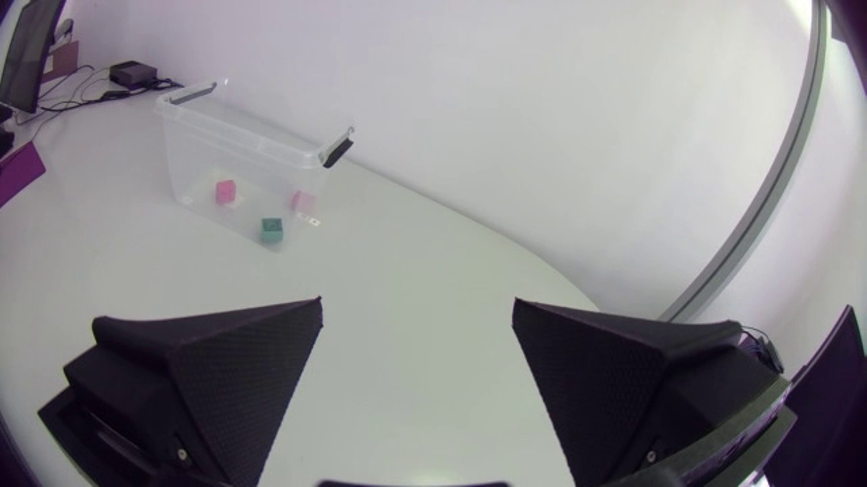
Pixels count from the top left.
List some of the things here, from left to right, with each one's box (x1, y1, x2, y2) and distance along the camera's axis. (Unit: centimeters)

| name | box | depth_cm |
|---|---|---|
| clear plastic box | [156, 80, 354, 250] | 32.4 |
| pink cube | [215, 180, 236, 206] | 35.9 |
| teal cube | [260, 218, 283, 244] | 39.3 |

